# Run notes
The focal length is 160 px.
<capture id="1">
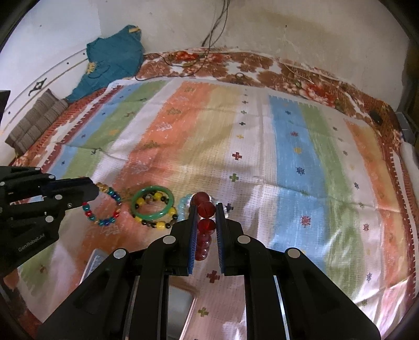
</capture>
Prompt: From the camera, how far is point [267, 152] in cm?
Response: Roughly 32.7 centimeters from the viewpoint.

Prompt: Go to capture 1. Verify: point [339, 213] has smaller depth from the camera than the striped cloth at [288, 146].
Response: yes

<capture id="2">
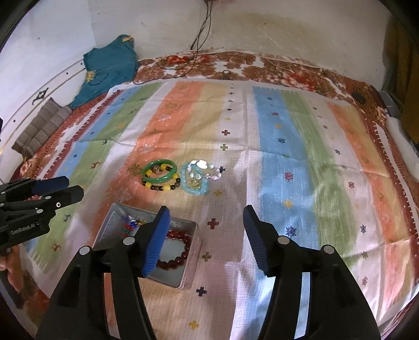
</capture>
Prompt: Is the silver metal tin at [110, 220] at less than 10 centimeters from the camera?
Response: no

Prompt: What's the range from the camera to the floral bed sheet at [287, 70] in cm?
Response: Somewhere near 62.8 centimeters.

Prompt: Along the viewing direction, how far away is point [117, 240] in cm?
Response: Estimated at 21.8 centimeters.

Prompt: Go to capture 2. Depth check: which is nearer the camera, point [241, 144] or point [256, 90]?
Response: Point [241, 144] sits closer.

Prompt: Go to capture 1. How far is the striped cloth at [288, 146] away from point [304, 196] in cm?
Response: Somewhere around 13.2 centimeters.

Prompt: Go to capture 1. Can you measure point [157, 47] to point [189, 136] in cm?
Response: Roughly 83.3 centimeters.

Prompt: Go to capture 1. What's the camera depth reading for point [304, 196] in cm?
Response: Approximately 26.3 centimeters.

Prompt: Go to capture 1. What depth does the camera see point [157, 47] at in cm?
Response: Around 73.6 centimeters.

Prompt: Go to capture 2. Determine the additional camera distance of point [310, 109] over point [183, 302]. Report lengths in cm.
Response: Point [310, 109] is farther by 30.2 centimeters.

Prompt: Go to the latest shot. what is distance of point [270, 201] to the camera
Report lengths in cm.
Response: Depth: 27.4 centimeters.

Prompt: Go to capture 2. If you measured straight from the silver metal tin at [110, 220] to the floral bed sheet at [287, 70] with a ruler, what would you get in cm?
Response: Close to 91.0 centimeters.

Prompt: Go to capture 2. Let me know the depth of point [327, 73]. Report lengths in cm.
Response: Point [327, 73] sits about 60.8 centimeters away.

